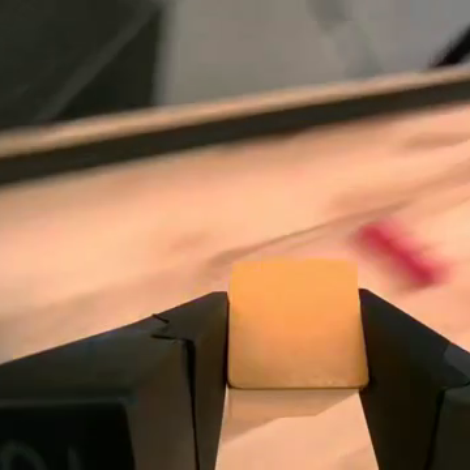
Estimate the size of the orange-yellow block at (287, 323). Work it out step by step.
Real size ≈ 2.8 cm
Edges: (230, 323), (360, 323)
Size in the image = 360 - 230 = 130 px
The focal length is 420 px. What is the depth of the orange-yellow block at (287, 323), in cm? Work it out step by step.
Distance from the camera = focal length * real size / size in the image = 420 * 2.8 / 130 = 9.0 cm
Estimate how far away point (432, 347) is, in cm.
7.3
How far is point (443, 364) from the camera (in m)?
0.067
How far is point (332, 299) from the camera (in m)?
0.091
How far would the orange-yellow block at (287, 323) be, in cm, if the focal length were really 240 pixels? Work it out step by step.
Distance from the camera = focal length * real size / size in the image = 240 * 2.8 / 130 = 5.2 cm
